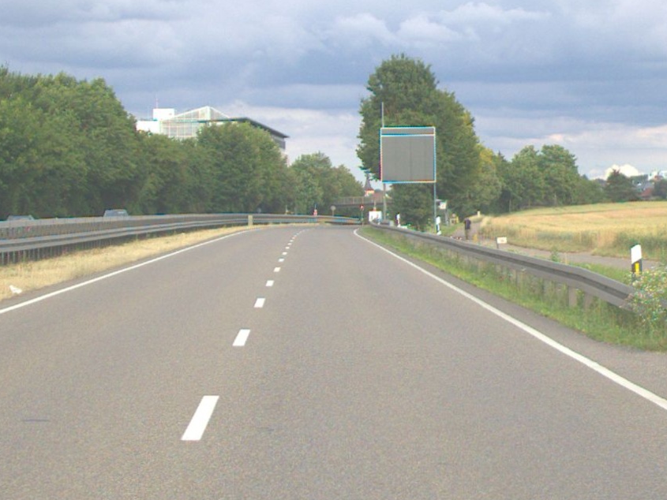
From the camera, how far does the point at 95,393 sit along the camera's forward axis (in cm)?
2187

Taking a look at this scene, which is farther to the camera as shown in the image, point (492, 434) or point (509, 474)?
point (492, 434)

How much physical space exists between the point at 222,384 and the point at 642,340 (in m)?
8.63

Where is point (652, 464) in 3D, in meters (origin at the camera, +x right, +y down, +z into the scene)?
(1.93, 1.29, 16.37)

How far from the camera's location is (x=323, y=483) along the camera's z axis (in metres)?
15.1

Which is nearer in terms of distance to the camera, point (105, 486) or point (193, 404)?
point (105, 486)

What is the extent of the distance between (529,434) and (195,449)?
98.0 inches

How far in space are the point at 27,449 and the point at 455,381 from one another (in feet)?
24.9

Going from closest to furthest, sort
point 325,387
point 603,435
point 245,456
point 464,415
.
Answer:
point 245,456
point 603,435
point 464,415
point 325,387

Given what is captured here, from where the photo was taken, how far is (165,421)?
19.2 metres

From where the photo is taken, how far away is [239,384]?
2319 cm

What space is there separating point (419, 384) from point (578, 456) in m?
6.52

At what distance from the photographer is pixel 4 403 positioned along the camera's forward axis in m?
20.7

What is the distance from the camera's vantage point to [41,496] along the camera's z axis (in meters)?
14.6

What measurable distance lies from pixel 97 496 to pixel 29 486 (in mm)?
523

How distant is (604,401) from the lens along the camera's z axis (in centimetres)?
2137

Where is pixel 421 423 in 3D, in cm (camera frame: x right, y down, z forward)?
(63, 123, 1919)

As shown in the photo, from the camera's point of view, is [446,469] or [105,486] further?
[446,469]

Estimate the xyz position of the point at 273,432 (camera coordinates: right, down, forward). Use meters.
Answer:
(-0.41, 1.25, 18.61)

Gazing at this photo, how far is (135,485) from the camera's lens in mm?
14919

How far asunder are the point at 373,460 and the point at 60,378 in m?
7.86

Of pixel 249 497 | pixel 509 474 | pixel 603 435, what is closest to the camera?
pixel 249 497

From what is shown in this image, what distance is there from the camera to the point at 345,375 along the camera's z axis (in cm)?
2452
